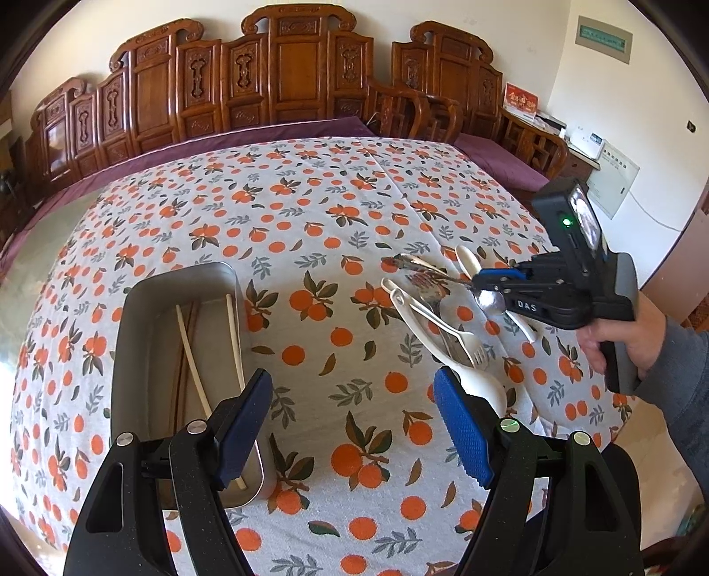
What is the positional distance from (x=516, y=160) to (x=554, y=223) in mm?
1261

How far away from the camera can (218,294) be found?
0.871ft

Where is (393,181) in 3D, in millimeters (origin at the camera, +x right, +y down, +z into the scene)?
(74, -225, 474)

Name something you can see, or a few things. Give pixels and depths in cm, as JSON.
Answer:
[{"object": "metal tray", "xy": [133, 318], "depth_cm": 20.3}, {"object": "metal spoon", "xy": [486, 300], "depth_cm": 28.5}, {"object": "tablecloth", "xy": [311, 213], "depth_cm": 38.5}]

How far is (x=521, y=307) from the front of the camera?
0.687ft

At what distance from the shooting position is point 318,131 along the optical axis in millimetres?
946

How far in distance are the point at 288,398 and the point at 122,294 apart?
0.877ft

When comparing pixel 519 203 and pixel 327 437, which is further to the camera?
pixel 519 203

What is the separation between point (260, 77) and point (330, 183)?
97.9 cm

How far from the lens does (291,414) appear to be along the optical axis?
0.211 m

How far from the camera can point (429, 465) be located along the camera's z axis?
0.192 meters

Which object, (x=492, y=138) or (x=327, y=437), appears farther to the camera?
(x=492, y=138)

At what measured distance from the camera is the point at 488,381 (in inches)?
8.55

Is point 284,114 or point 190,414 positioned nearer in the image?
point 190,414

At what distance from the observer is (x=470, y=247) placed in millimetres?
373

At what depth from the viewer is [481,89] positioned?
1.074m

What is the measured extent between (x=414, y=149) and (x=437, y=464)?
0.677 metres

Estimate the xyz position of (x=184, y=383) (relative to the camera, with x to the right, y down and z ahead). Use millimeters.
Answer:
(-159, 77, 211)
